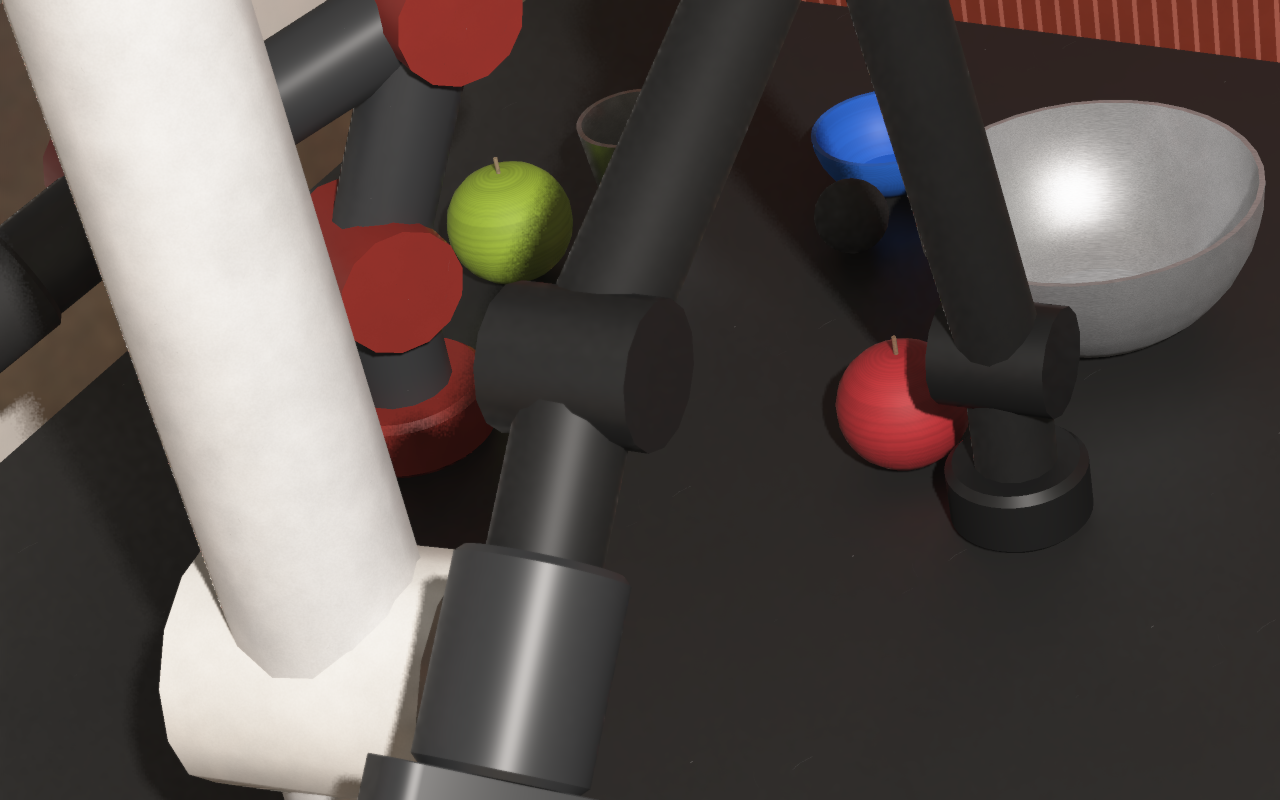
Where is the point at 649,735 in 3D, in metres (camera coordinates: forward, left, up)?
(1.401, -0.004, -0.157)

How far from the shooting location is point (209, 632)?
116.8cm

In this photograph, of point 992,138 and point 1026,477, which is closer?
point 1026,477

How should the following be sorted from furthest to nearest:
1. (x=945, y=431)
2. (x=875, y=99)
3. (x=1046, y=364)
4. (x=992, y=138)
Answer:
(x=875, y=99) → (x=992, y=138) → (x=945, y=431) → (x=1046, y=364)

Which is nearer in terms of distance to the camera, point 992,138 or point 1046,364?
point 1046,364

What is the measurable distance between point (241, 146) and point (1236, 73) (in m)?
0.936

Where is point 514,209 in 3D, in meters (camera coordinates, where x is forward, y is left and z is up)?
(1.703, 0.072, 0.109)

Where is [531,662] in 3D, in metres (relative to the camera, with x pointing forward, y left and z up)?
(1.001, 0.036, -0.088)

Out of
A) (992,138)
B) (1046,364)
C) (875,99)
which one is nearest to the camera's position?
(1046,364)

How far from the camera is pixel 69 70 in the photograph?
38.93 inches

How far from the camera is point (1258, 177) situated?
1.563 metres

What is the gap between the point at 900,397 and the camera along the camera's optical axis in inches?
58.86

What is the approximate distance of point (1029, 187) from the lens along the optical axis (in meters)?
1.663

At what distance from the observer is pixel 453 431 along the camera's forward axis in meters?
1.594

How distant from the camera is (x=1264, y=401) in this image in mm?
1532

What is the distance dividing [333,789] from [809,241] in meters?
0.647

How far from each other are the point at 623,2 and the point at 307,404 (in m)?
0.979

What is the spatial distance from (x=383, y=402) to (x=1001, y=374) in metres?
0.361

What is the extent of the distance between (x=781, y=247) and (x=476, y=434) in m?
0.236

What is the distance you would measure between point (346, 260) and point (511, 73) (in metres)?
0.456

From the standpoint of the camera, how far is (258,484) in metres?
1.092

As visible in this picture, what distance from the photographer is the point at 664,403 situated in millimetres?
1041
